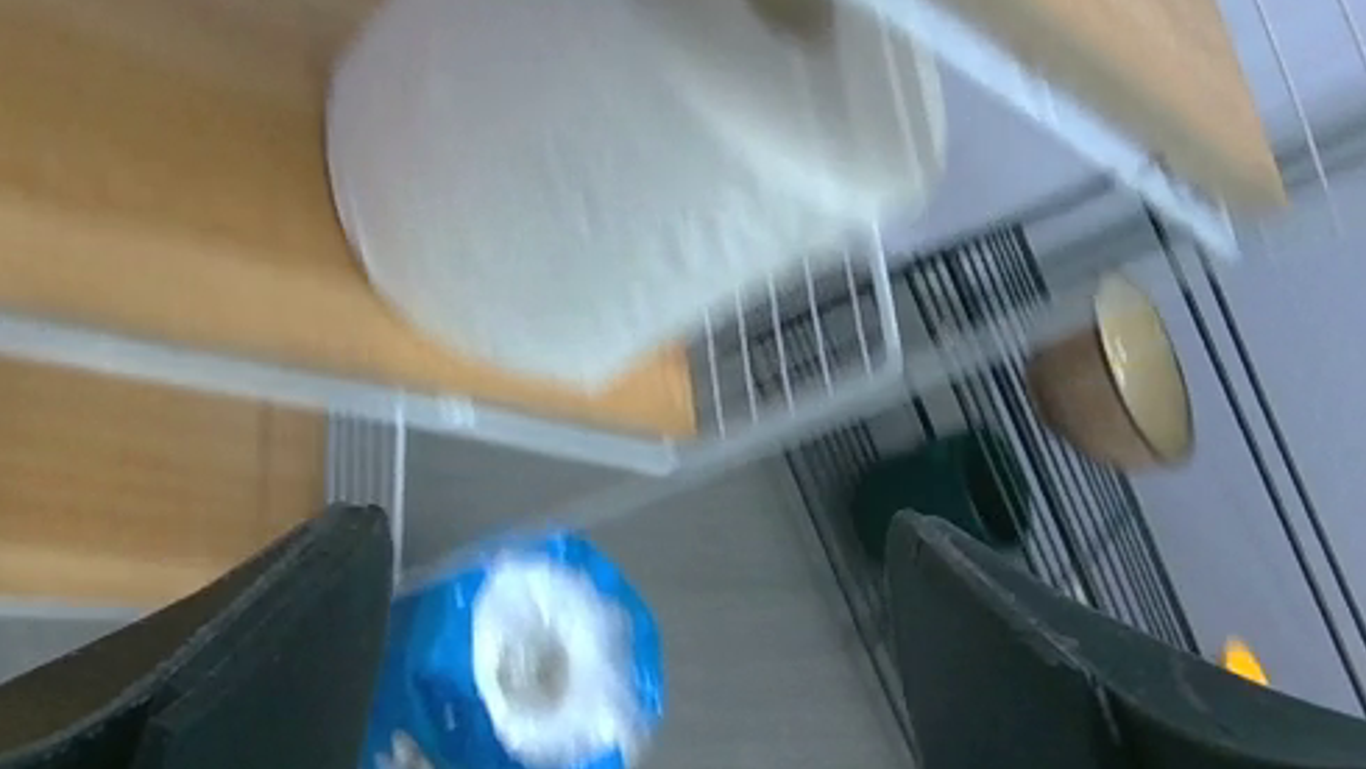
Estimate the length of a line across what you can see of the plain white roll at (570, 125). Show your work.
Real size ≈ 10.6 cm
Endpoints: (379, 9), (798, 264)
Size in pixels = √((798 - 379)² + (264 - 9)²) = 490 px
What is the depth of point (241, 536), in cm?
46.0
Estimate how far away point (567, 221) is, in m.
0.216
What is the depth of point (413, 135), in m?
0.225
